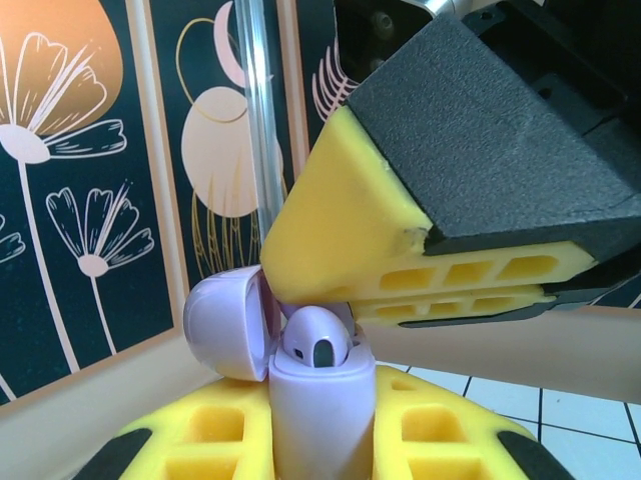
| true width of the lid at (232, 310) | 2.0 centimeters |
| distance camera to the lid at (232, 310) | 7.3 centimeters |
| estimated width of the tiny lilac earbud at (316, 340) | 1.2 centimeters |
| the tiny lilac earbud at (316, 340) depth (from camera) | 7.1 centimeters |
